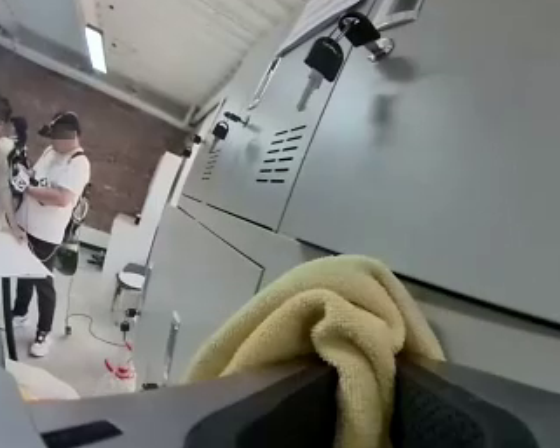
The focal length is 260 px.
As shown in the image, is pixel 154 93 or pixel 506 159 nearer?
pixel 506 159

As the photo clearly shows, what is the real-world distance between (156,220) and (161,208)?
0.646 feet

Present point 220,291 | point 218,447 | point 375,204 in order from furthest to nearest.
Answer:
1. point 220,291
2. point 375,204
3. point 218,447

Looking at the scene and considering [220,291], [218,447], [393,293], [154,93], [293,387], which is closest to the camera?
[218,447]

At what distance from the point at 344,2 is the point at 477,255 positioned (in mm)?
373

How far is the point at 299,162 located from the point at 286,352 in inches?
6.46

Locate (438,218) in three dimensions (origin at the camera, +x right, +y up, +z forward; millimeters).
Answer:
(65, 2, 96)

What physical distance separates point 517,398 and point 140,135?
5.589 metres

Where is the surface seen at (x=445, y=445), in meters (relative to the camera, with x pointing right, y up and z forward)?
(0.041, -0.064, 0.051)

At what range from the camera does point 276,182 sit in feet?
0.825

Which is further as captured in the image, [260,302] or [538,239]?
[260,302]

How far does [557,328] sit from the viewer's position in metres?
0.050

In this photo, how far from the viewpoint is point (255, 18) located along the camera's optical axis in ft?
6.515

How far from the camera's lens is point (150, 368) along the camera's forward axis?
50.7cm

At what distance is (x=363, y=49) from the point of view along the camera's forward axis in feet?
0.583

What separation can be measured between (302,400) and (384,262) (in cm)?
6.9

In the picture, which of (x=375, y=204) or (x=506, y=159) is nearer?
(x=506, y=159)

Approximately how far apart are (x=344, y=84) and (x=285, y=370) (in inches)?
7.51

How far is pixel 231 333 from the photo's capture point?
11.2cm

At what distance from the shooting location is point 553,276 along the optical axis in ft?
0.176

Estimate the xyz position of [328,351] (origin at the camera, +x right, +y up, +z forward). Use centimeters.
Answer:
(1.6, -4.8, 9.2)

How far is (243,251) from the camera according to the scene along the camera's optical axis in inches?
10.42

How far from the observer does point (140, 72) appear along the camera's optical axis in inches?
153.82
